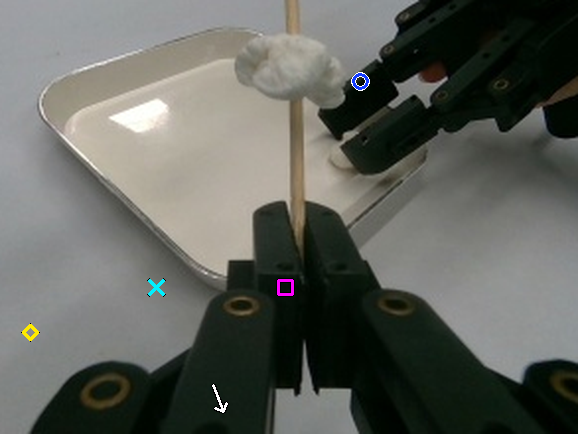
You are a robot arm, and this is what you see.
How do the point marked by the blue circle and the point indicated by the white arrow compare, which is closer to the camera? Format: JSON {"value": "point indicated by the white arrow"}
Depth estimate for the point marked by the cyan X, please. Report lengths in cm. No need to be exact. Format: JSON {"value_cm": 16}
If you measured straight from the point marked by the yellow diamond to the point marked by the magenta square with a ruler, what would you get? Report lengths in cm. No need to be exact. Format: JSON {"value_cm": 10}
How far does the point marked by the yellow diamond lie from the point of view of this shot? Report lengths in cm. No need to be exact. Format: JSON {"value_cm": 13}
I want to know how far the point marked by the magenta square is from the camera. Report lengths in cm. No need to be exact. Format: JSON {"value_cm": 8}
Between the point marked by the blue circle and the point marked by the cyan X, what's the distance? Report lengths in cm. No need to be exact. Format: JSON {"value_cm": 14}
